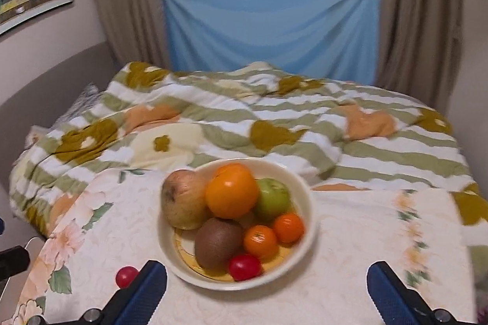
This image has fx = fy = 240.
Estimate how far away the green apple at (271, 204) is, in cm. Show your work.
Physical size ≈ 4.9 cm
Edges: (270, 220), (275, 179)
Size in pixels = √((275 - 270)² + (220 - 179)²) = 41 px
Distance = focal length × physical size / size in pixels = 240 × 4.9 / 41 = 28.7 cm
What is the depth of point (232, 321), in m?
0.222
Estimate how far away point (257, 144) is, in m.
0.712
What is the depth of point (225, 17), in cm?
114.1
